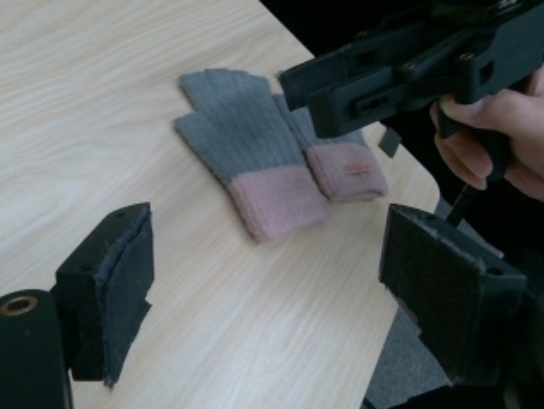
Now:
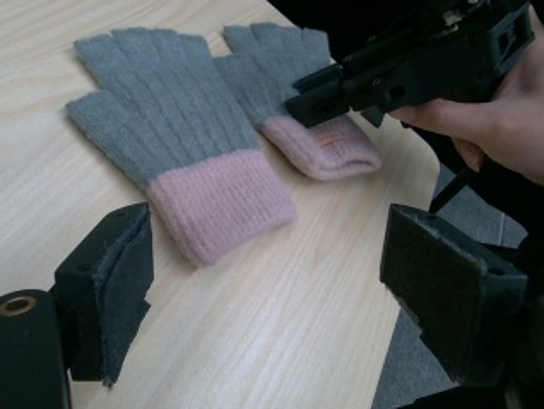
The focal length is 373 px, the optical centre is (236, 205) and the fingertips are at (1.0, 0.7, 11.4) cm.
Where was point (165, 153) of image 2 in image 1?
[241, 160]
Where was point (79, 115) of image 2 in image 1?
[184, 128]
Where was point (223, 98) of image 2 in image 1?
[279, 125]
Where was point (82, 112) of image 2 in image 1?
[186, 125]
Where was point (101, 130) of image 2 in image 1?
[198, 140]
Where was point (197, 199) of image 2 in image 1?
[264, 194]
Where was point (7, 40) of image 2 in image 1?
[134, 71]
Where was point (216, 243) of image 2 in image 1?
[276, 226]
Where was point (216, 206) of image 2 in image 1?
[276, 201]
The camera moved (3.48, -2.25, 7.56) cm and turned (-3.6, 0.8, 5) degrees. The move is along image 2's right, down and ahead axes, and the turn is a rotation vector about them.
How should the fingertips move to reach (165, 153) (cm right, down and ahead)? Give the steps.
Same point in image 1: (241, 160)
Lens distortion: small
With the camera's turn undone = (241, 160) rotated by (3.6, -0.8, -5) degrees = (231, 136)
Disparity in x = 231 - 165 = 66 px
Pixels from centre = 231 - 236 = -5 px
Depth = (focal length * move right - pixels from centre * move ahead) / disparity = (373 * 3.48 - (-5) * 7.56) / 66 = (1298.04 - (-37.8)) / 66 = 1335.84 / 66 = 20.2 cm
Right of the camera = (x - centre x) * depth / focal length = (165 - 236) * 20.2 / 373 = -3.8 cm
Down from the camera = (y - centre y) * depth / focal length = (153 - 205) * 20.2 / 373 = -2.8 cm
Offset = (right, down, depth) - fingertips = (-3.8, -2.8, 20.2) - (1.0, 0.7, 11.4) = (-4.8, -3.5, 8.8) cm
Would the fingertips close on that exact spot? no
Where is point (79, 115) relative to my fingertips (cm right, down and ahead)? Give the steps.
Same point in image 1: (184, 128)
Lens distortion: small
With the camera's turn undone = (184, 128) rotated by (3.6, -0.8, -5) degrees = (170, 108)
Disparity in x = 170 - 79 = 91 px
Pixels from centre = 170 - 236 = -66 px
Depth = (focal length * move right - pixels from centre * move ahead) / disparity = (373 * 3.48 - (-66) * 7.56) / 91 = (1298.04 - (-498.96)) / 91 = 1797 / 91 = 19.7 cm
Right of the camera = (x - centre x) * depth / focal length = (79 - 236) * 19.7 / 373 = -8.3 cm
Down from the camera = (y - centre y) * depth / focal length = (115 - 205) * 19.7 / 373 = -4.8 cm
Offset = (right, down, depth) - fingertips = (-8.3, -4.8, 19.7) - (1.0, 0.7, 11.4) = (-9.3, -5.5, 8.3) cm
Would the fingertips close on that exact spot? no
